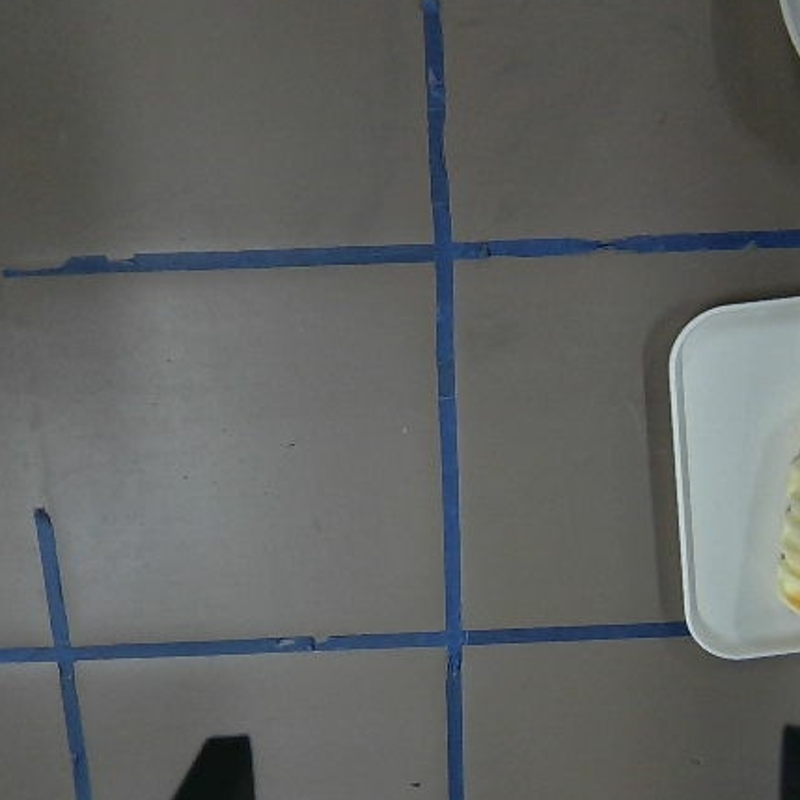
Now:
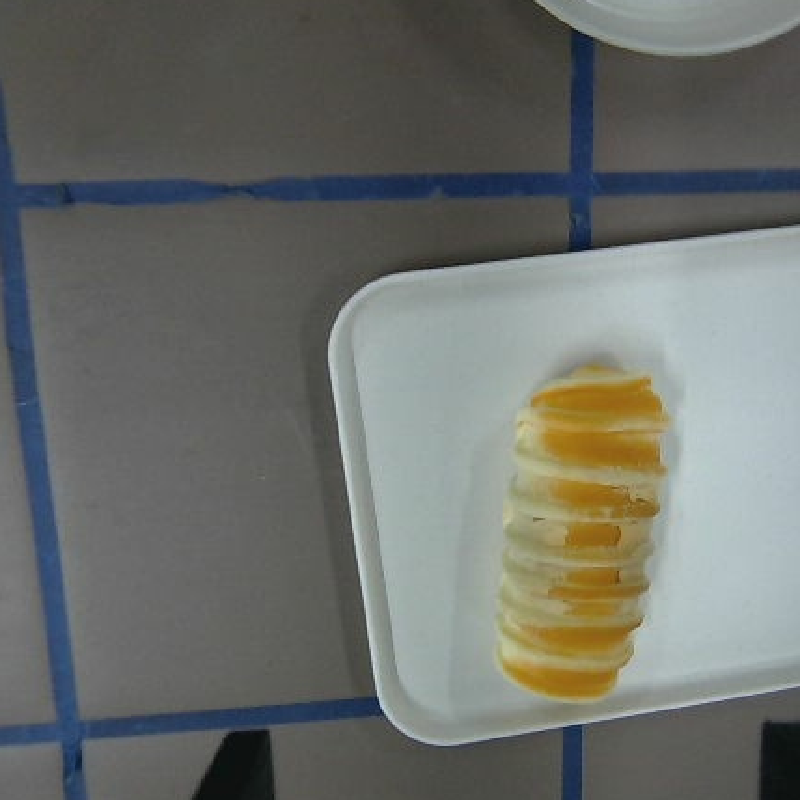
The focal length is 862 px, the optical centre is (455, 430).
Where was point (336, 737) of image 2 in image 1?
[646, 651]
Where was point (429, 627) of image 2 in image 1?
[723, 569]
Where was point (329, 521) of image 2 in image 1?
[653, 487]
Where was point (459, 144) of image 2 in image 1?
[770, 210]
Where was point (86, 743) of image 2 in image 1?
[465, 647]
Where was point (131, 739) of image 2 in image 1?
[497, 647]
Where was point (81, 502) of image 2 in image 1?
[477, 470]
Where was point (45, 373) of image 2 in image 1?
[461, 377]
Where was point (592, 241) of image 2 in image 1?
out of view
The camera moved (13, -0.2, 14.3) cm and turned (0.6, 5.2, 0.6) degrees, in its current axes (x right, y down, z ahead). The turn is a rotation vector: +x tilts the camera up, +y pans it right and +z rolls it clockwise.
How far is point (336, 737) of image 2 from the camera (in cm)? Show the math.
Same point in image 1: (646, 651)
Lens distortion: small
Corrected for the turn = (646, 651) rotated by (-0.6, -5.2, -0.6) degrees = (568, 655)
Shift in x = 568 − 336 = 232 px
Pixels from centre = 568 − 455 = 113 px
Depth = (focal length × move right − pixels from centre × move ahead) ÷ shift = (862 × 13 − 113 × 14.3) ÷ 232 = (11206 − 1615.9) ÷ 232 = 9590.1 ÷ 232 = 41.3 cm
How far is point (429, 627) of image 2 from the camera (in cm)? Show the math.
Same point in image 1: (723, 569)
Lens distortion: small
Corrected for the turn = (723, 569) rotated by (-0.6, -5.2, -0.6) degrees = (641, 573)
Shift in x = 641 − 429 = 212 px
Pixels from centre = 641 − 455 = 186 px
Depth = (focal length × move right − pixels from centre × move ahead) ÷ shift = (862 × 13 − 186 × 14.3) ÷ 212 = (11206 − 2659.8) ÷ 212 = 8546.2 ÷ 212 = 40.3 cm
